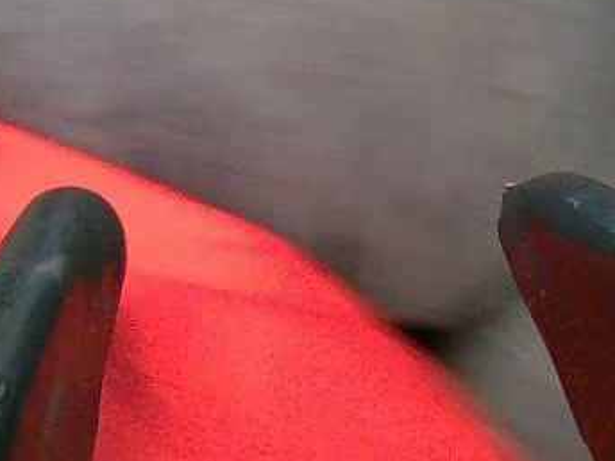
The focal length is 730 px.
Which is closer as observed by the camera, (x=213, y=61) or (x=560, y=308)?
(x=560, y=308)

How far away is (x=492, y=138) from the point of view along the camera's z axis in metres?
0.20

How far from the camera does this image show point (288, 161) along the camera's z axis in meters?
0.19

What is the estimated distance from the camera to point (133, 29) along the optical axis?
19.7cm

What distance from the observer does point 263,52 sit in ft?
0.62

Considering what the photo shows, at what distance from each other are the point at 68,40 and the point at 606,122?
0.16 m

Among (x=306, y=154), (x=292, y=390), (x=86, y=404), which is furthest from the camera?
(x=306, y=154)

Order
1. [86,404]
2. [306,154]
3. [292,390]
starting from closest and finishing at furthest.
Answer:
[86,404] < [292,390] < [306,154]

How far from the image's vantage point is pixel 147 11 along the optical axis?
19.6 centimetres

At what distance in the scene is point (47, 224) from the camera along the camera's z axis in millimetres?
83

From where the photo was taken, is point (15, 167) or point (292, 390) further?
point (15, 167)

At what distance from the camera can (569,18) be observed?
20.8 centimetres

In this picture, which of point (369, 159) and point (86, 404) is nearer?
point (86, 404)

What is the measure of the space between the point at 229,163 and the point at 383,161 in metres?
0.04

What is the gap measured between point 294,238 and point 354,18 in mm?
60

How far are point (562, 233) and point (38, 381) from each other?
63mm

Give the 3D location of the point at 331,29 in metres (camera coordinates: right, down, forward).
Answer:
(0.006, -0.053, 0.189)

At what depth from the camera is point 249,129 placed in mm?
189

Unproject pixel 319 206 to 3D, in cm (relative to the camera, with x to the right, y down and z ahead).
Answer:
(0.3, -0.6, 18.9)

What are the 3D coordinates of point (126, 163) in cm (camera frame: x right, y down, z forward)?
(-5.2, -1.9, 20.4)

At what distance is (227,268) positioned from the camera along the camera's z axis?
17.5 centimetres

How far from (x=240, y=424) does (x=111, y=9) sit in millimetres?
124

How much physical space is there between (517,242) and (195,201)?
4.31 inches
